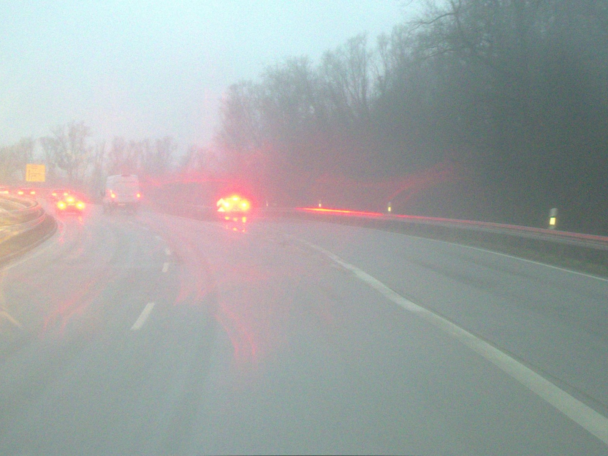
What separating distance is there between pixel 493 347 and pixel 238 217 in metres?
60.7

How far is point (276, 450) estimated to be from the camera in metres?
8.29

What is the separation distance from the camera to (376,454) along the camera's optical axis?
7976mm

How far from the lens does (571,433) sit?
8642mm

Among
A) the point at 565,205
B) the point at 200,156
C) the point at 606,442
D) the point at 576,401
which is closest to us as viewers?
the point at 606,442

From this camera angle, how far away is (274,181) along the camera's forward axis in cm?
7413

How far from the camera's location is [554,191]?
33661 millimetres

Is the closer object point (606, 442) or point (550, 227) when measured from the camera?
point (606, 442)

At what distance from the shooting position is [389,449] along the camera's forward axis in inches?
323

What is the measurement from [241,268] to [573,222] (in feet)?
138

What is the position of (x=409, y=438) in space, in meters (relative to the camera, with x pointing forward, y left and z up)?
(8.53, -0.69, -1.37)

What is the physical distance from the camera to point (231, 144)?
7396 cm

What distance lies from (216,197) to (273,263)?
4.97 meters

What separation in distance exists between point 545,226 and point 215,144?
42030mm

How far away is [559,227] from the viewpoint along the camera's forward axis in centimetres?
3364

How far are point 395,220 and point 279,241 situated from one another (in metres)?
14.0

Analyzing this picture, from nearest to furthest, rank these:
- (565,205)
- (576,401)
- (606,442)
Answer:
(606,442), (576,401), (565,205)

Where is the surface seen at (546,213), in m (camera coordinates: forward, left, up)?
(33.73, -6.27, 0.37)

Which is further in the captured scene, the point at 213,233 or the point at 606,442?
the point at 213,233

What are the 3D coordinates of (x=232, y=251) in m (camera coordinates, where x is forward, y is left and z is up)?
(73.95, 4.05, -1.33)

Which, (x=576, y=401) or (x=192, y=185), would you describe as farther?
(x=192, y=185)

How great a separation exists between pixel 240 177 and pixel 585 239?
138 ft

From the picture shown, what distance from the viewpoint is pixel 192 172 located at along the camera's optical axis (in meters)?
73.9
